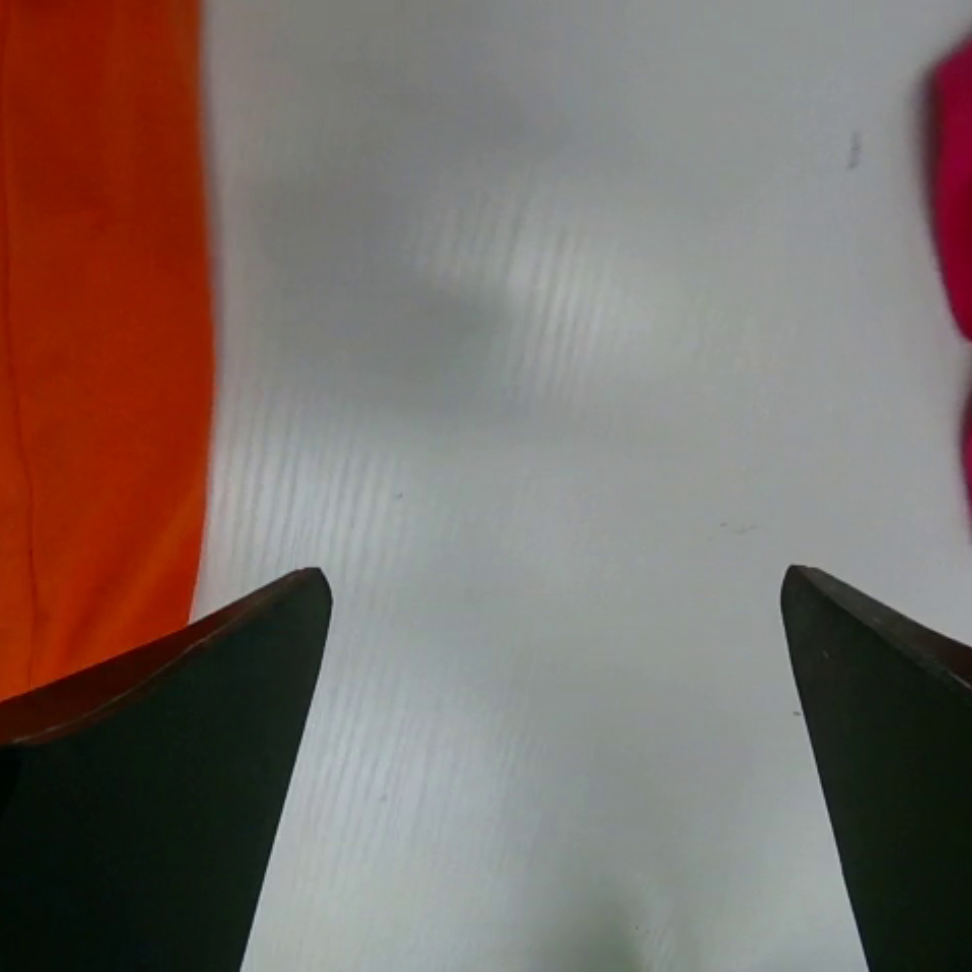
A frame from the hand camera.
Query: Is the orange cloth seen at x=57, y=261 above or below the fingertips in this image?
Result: above
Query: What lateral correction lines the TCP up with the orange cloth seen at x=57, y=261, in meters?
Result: 0.134 meters to the left
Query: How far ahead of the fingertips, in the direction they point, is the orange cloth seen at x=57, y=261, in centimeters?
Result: 10.2 centimeters
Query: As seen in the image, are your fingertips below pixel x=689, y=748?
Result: no
